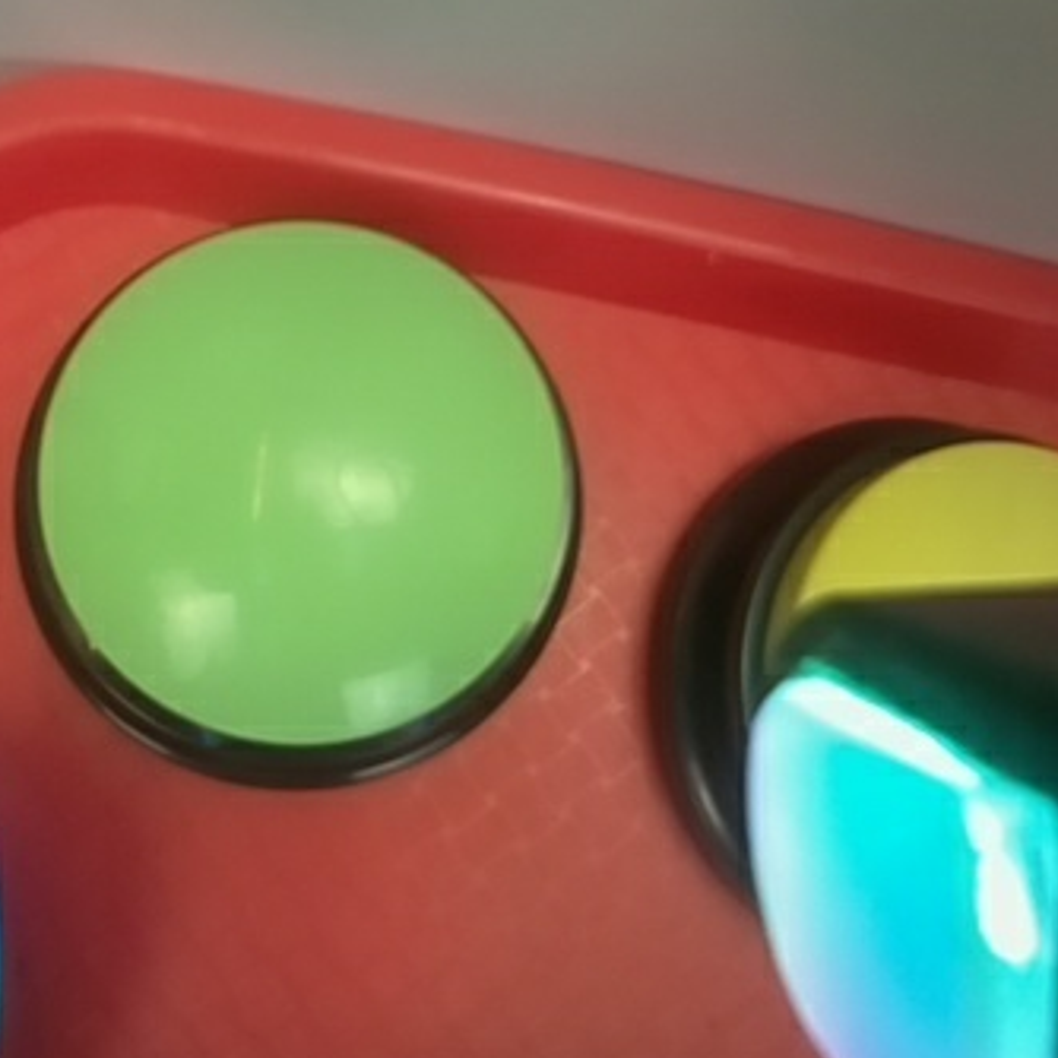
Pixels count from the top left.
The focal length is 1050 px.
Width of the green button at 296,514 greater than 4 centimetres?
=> yes
